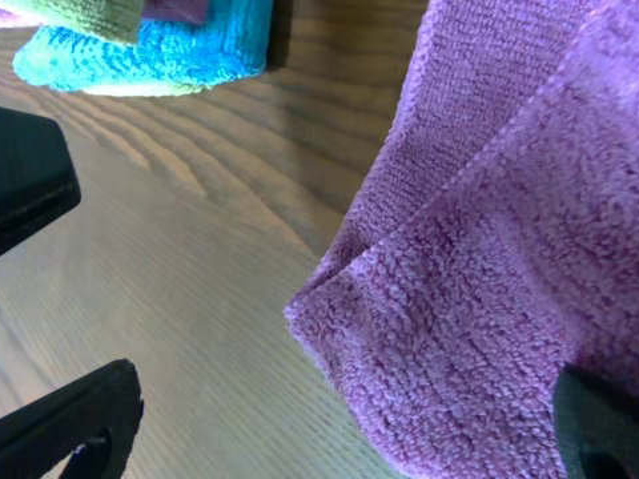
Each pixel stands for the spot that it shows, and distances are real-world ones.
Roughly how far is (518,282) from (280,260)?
10.9cm

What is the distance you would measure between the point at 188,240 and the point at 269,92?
89mm

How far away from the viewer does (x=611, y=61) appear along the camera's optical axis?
0.095m

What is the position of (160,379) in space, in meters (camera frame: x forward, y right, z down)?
(0.243, -0.088, 0.078)

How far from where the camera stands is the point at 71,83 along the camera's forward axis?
9.32 inches

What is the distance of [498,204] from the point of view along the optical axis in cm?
10.8

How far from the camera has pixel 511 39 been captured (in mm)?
116

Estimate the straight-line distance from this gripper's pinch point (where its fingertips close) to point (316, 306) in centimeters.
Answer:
3.9

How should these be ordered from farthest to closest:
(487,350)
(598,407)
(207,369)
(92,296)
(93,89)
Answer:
(92,296) > (93,89) > (207,369) > (487,350) > (598,407)

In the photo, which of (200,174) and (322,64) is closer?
(322,64)

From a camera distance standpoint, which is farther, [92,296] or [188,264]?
[92,296]

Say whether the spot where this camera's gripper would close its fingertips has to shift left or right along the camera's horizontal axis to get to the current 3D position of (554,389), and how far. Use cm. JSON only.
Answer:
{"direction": "right", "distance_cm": 4.6}

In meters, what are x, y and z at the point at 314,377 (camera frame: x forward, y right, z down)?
(0.174, -0.002, 0.055)

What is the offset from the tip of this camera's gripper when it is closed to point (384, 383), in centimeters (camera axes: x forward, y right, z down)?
(2.0, 1.2, 0.4)

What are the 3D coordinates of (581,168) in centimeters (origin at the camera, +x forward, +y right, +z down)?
(9.7, 6.1, -1.7)

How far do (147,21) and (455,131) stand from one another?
14.8 centimetres

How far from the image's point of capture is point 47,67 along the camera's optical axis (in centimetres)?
22.6

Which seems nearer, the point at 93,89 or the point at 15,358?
the point at 93,89

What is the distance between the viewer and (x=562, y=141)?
0.100 meters

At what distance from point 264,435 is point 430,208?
13.2cm

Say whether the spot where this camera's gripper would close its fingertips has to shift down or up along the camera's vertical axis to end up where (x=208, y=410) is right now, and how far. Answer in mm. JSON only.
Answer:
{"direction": "down", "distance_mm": 50}

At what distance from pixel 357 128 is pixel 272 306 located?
0.277ft

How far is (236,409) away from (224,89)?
0.156m

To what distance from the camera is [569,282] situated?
97 mm

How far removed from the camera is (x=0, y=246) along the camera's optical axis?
90 millimetres

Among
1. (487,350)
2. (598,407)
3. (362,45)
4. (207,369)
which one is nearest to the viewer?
(598,407)

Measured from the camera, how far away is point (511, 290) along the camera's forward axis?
104mm
